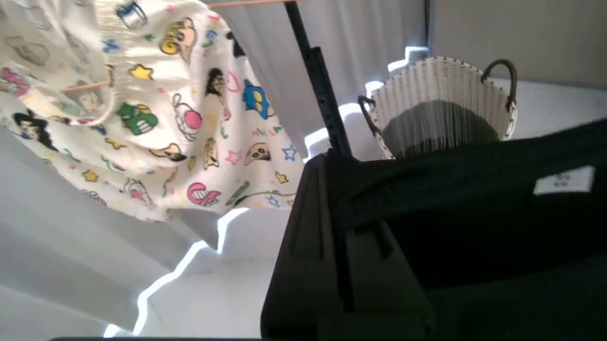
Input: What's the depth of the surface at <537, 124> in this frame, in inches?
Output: Close to 47.9 in.
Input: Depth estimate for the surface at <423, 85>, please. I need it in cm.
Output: The depth is 103.8 cm.
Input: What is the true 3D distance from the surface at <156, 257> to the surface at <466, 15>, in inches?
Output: Straight line: 67.8 in.
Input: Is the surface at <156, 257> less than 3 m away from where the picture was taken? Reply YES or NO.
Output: YES.
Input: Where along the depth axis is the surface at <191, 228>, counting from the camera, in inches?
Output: 50.4 in, roughly.
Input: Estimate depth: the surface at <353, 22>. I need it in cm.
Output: Estimated at 153.6 cm.
